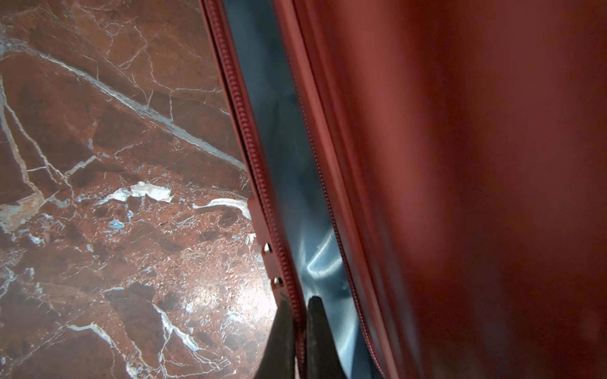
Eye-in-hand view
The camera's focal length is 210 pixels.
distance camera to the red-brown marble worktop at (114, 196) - 17.6 cm
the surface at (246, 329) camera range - 19.8 cm
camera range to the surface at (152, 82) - 18.0 cm
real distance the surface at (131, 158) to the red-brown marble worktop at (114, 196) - 3.2 cm
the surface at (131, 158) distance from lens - 17.8 cm
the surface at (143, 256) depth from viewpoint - 18.1 cm
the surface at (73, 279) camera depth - 17.2 cm
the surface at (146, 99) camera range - 17.9 cm
